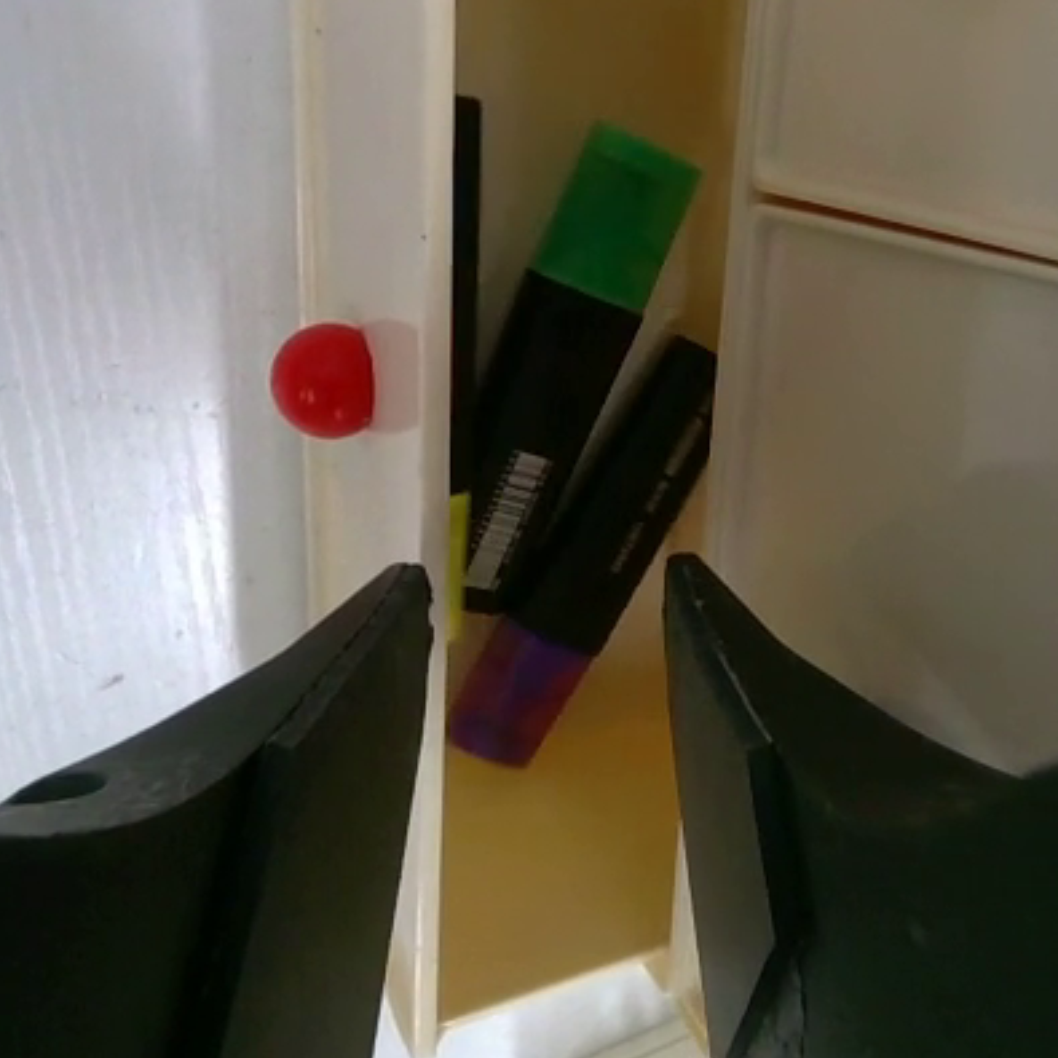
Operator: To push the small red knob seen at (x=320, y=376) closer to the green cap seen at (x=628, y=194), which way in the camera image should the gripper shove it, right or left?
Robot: right
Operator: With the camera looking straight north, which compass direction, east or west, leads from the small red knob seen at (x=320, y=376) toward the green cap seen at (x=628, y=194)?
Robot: east
